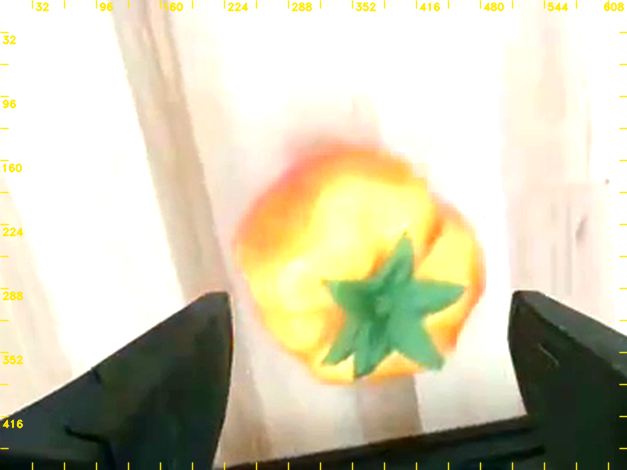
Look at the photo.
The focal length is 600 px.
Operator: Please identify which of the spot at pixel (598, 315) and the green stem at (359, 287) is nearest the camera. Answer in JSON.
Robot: {"result": "green stem at (359, 287)"}
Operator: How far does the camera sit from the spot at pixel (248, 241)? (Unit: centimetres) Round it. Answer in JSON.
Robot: {"result_cm": 18}
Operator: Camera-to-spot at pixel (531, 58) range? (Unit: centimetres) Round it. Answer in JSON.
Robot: {"result_cm": 22}
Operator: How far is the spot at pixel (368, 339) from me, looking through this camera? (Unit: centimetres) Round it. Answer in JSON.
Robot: {"result_cm": 18}
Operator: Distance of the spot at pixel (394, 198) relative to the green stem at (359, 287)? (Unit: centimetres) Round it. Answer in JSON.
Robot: {"result_cm": 3}
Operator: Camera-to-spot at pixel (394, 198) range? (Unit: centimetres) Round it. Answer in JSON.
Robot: {"result_cm": 18}
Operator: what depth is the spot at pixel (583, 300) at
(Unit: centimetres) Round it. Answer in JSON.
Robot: {"result_cm": 25}
